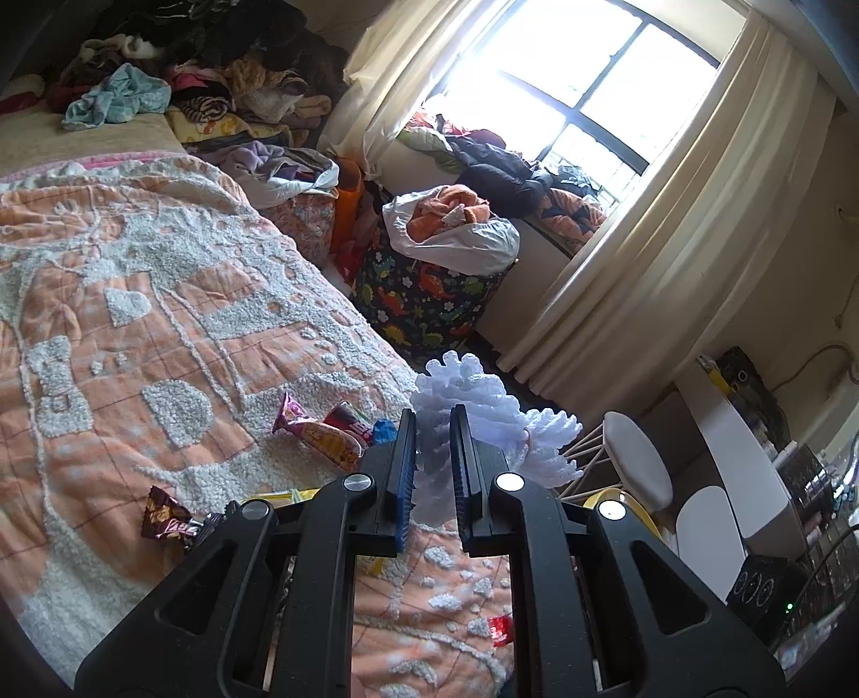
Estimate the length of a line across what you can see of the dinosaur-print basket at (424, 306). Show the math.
True size ≈ 47.9 cm
Edge pixels: (360, 268), (474, 325)
Size in pixels = √((474 − 360)² + (325 − 268)²) = 127 px
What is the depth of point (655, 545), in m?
0.050
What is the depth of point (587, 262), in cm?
107.6
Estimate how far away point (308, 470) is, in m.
0.216
